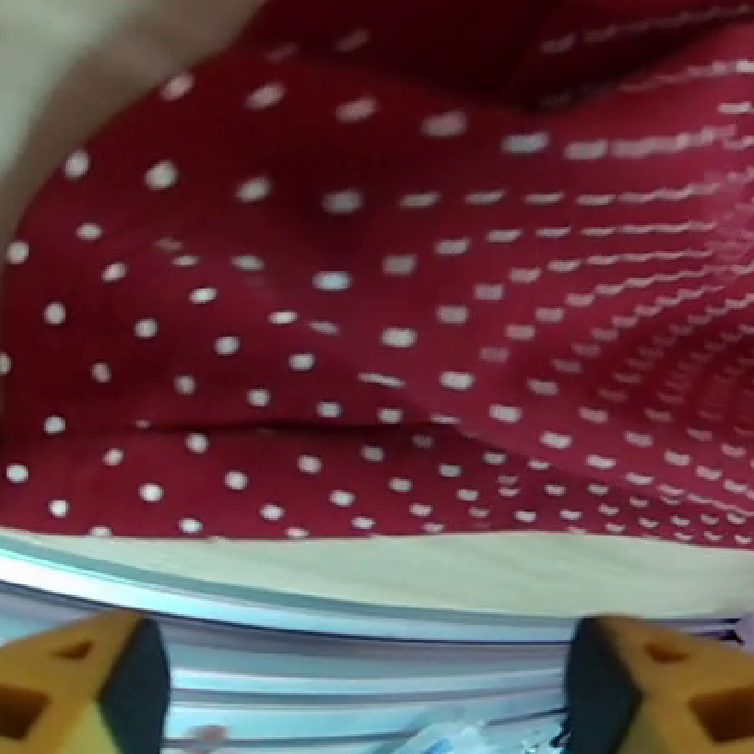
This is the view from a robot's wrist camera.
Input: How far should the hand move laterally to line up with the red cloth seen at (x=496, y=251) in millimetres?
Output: 21 millimetres right
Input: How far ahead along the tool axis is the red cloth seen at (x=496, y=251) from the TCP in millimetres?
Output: 60 millimetres
